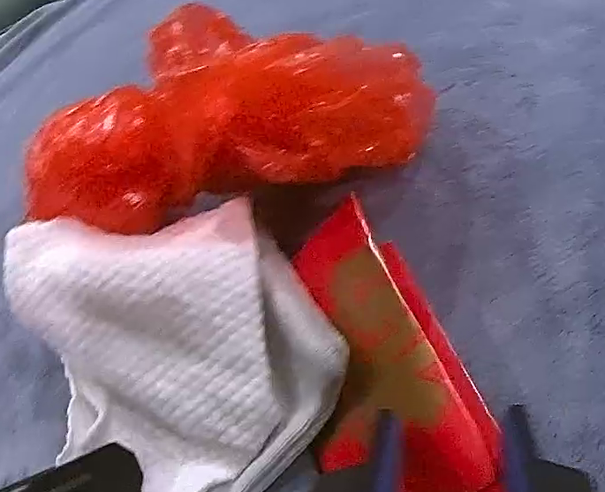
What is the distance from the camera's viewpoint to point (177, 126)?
16.5 cm

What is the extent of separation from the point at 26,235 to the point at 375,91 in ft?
0.391

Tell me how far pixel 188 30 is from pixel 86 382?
0.372 feet

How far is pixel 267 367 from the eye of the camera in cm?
15.1

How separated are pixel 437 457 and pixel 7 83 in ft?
1.645

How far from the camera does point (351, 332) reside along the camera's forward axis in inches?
5.74

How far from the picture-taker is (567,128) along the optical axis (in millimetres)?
179

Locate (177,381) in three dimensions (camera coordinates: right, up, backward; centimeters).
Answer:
(-3.8, -3.8, -15.5)

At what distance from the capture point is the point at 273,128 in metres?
0.164

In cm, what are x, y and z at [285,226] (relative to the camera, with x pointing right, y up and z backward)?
(-0.6, 0.7, -20.5)

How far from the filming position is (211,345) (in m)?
0.153

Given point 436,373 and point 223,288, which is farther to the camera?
point 223,288

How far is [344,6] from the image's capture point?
10.92 inches

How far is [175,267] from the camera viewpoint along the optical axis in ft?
0.511

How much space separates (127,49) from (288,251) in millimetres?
245

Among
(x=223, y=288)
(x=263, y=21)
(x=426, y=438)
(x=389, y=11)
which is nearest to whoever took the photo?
(x=426, y=438)

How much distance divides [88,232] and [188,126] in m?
0.045

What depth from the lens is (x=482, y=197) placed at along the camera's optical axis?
0.178 m

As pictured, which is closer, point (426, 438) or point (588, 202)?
point (426, 438)

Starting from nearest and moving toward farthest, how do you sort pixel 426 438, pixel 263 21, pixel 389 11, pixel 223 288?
1. pixel 426 438
2. pixel 223 288
3. pixel 389 11
4. pixel 263 21

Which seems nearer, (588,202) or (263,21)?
(588,202)

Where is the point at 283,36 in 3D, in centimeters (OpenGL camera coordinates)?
(-0.9, 6.6, -16.6)
